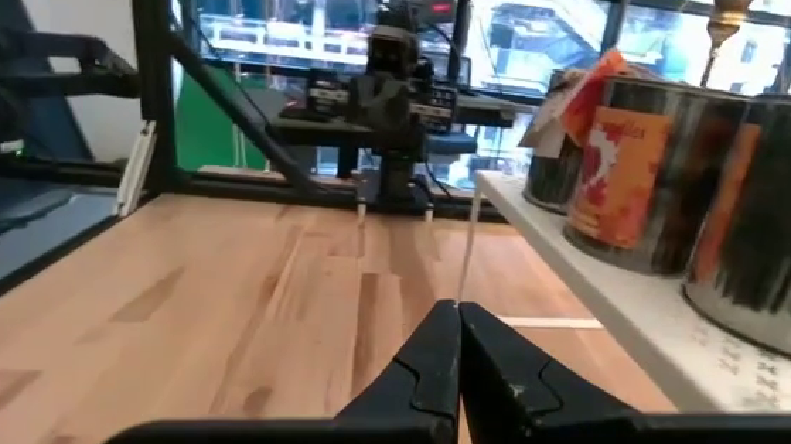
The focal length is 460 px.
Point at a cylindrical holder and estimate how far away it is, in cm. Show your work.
Location: (774, 280)
Opposite edges: (774, 96), (774, 348)
Apparent size = 348 − 96 = 252 px
Physical size ≈ 9.6 cm
Depth = focal length × physical size ÷ apparent size = 460 × 9.6 ÷ 252 = 17.5 cm
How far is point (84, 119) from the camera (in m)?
2.994
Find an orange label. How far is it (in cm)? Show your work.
Location: (630, 133)
Opposite edges: (600, 240), (634, 112)
Apparent size = √((634 − 600)² + (240 − 112)²) = 132 px
Physical size ≈ 6.6 cm
Depth = focal length × physical size ÷ apparent size = 460 × 6.6 ÷ 132 = 23.0 cm
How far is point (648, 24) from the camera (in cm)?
358.9
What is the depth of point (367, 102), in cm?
52.0
